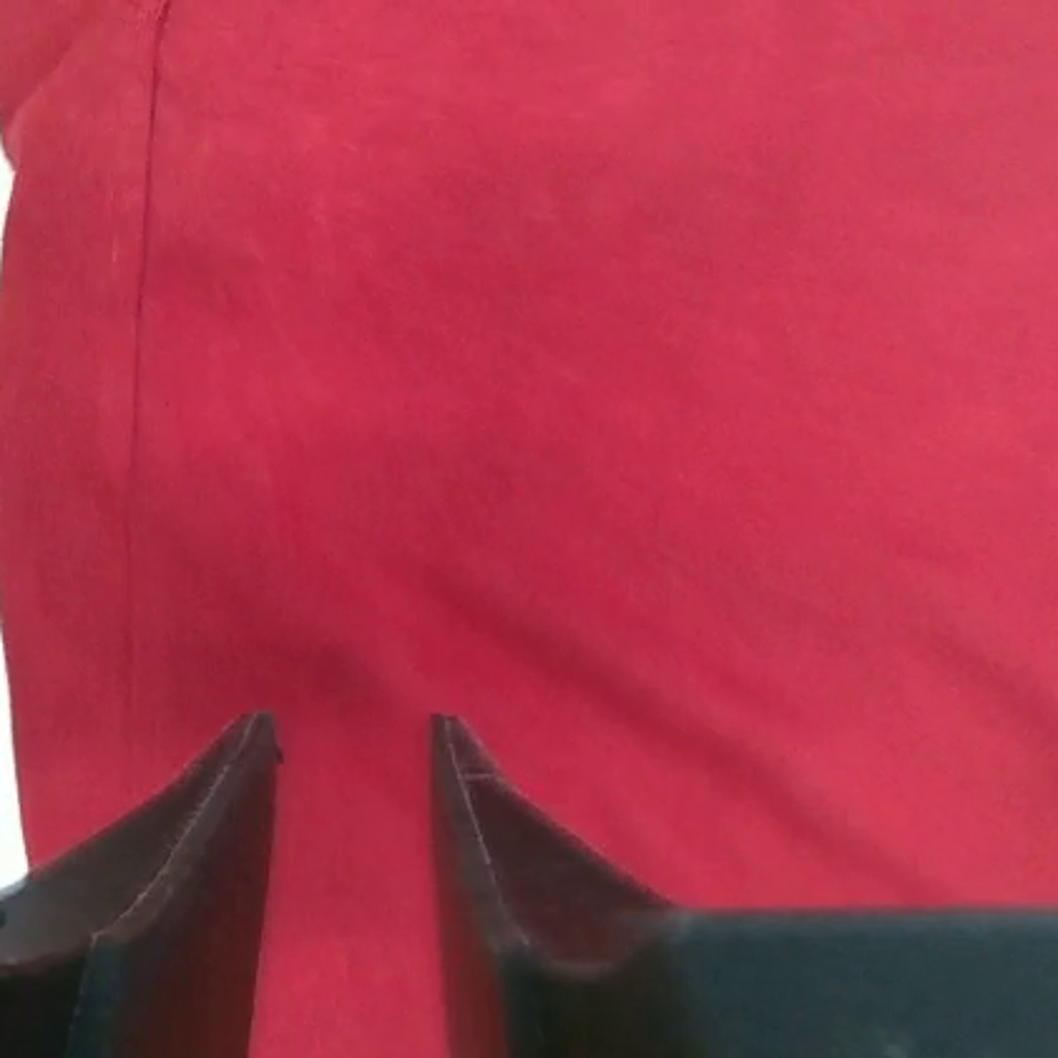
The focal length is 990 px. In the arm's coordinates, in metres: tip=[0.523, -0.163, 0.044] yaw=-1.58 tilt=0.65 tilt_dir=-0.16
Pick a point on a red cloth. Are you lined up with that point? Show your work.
Red cloth: pixel (667, 390)
Spot straight below the gripper: (337, 683)
Offset right in the image ≈ 0.058 m
Offset up in the image ≈ 0.051 m
Image right, in the arm's axes = (cos(yaw), sin(yaw)) = (cos(-1.58), sin(-1.58)) = (-0.009, -1.000)
Image up, in the arm's axes = (-sin(yaw), cos(yaw)) = (1.000, -0.009)
Move = offset right · image right + offset up · image up = 0.058 · (-0.009, -1.000) + 0.051 · (1.000, -0.009) = (0.050, -0.058) m
Goal = tip + move = (0.523, -0.163) + (0.050, -0.058) = (0.573, -0.221) m
Length of the move = √(0.050² + (-0.058)²) = 0.077 m
Lined up (within 0.02 m)? 0.077 ≥ 0.02, so no
